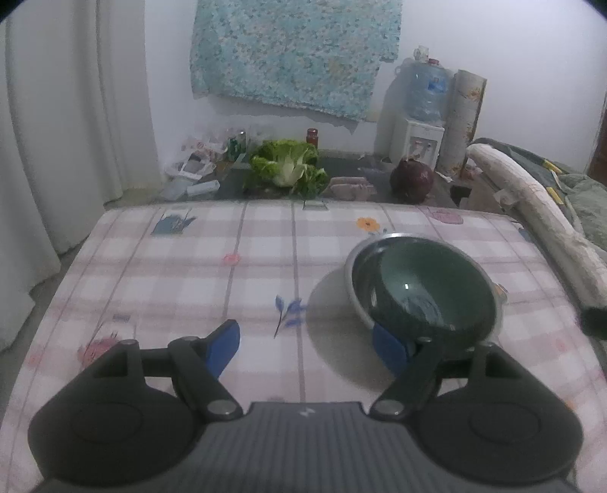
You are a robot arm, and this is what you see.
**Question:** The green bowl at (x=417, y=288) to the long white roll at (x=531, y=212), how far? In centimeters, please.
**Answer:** Estimated: 42.0 cm.

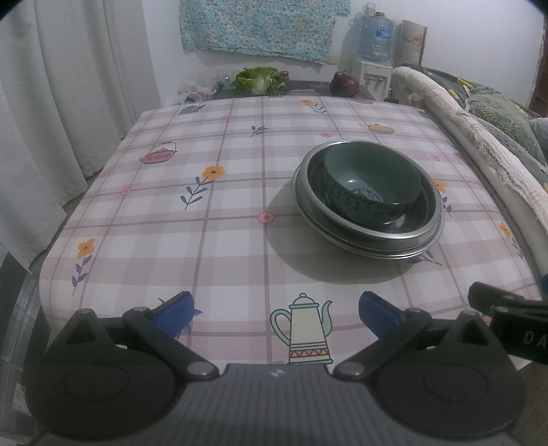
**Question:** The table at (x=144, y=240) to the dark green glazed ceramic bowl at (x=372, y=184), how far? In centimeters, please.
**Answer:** Estimated: 30.3 cm.

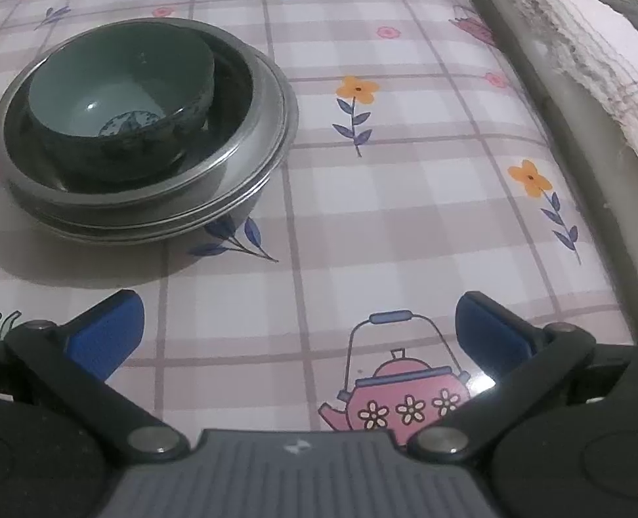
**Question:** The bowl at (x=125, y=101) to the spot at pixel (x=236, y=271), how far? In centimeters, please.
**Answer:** Estimated: 14.8 cm.

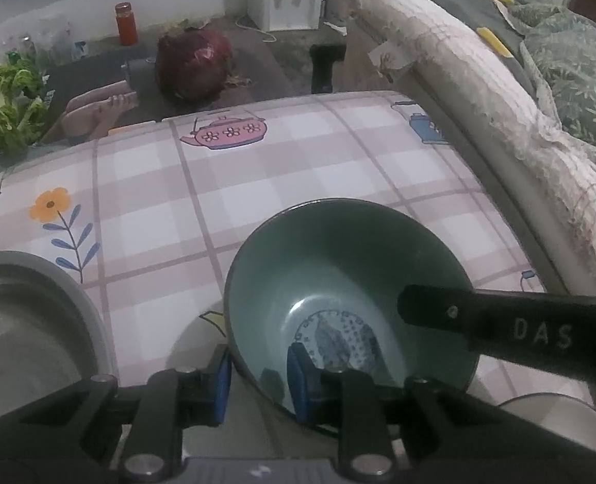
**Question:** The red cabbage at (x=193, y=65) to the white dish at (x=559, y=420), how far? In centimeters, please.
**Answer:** Estimated: 45.1 cm.

